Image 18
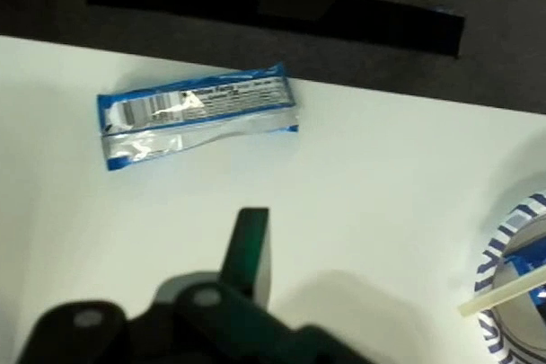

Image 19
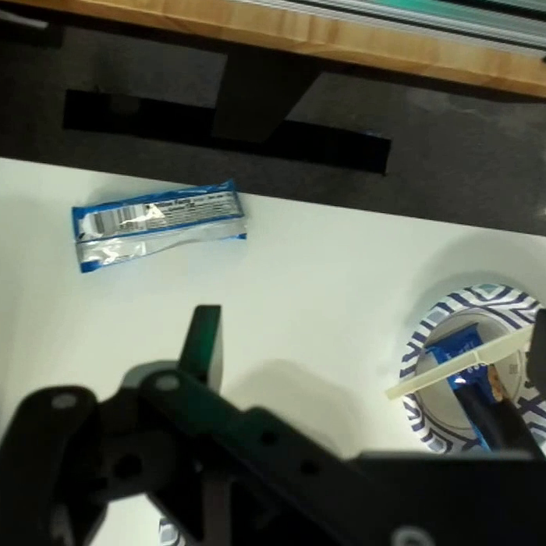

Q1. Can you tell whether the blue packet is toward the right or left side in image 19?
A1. left

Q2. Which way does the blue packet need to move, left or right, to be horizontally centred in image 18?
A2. right

